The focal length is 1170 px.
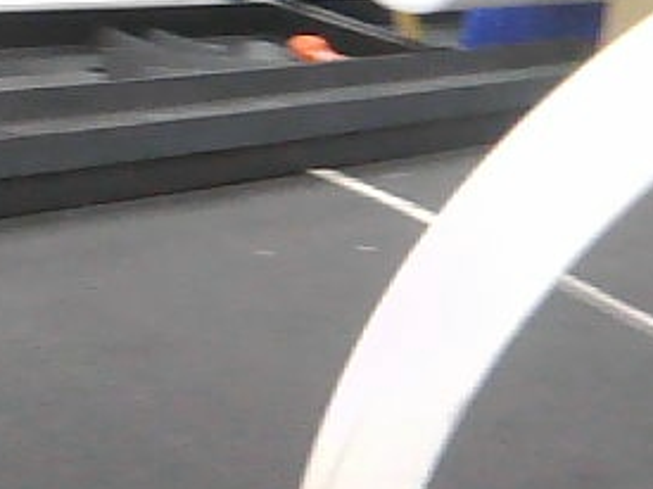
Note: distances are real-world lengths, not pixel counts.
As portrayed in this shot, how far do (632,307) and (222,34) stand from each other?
1.018 meters

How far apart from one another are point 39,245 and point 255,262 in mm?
191

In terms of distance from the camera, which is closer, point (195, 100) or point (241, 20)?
point (195, 100)

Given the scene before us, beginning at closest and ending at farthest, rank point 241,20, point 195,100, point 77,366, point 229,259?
point 77,366 < point 229,259 < point 195,100 < point 241,20

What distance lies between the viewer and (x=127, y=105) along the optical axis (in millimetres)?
1231

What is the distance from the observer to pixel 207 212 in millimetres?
1140

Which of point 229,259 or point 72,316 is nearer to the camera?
point 72,316

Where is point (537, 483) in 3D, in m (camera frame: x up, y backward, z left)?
(-0.151, -0.740, -0.134)

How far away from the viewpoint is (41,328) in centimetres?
87.5

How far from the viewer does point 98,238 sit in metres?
1.053

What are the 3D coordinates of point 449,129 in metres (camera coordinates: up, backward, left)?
(0.137, -1.408, -0.147)

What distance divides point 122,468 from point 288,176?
0.604 metres

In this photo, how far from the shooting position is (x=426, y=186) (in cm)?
126.7

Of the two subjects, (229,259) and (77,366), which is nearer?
(77,366)

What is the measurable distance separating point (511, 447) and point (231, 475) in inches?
7.57

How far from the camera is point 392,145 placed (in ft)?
4.451

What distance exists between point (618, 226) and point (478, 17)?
843 mm

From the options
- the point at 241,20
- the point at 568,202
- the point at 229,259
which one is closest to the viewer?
the point at 568,202

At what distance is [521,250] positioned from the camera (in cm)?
10.6

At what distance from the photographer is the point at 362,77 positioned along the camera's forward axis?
1.445 m

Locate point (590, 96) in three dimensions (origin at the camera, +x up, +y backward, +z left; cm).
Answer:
(1.4, -11.5, -2.6)

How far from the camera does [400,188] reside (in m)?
1.265

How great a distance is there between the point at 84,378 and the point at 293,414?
0.491 ft
